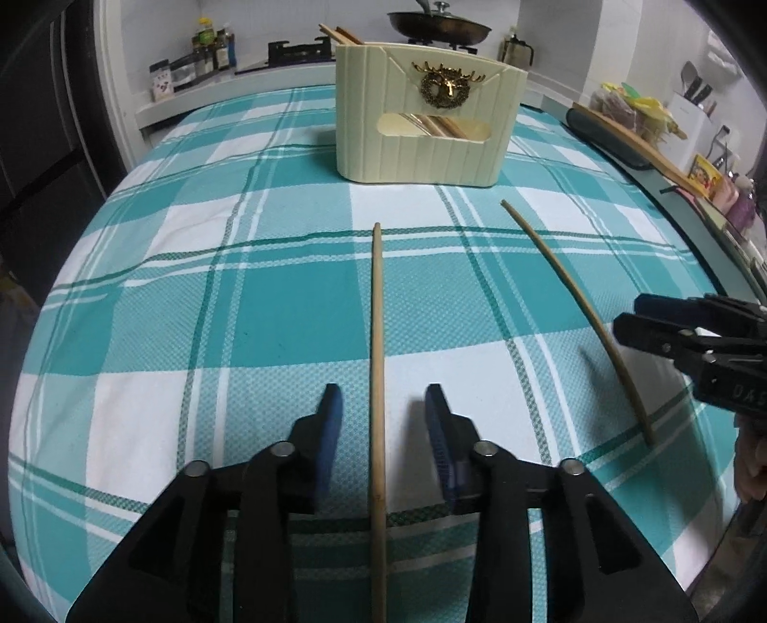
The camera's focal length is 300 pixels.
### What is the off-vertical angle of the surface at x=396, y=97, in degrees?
1

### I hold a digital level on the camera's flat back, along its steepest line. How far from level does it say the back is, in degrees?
36

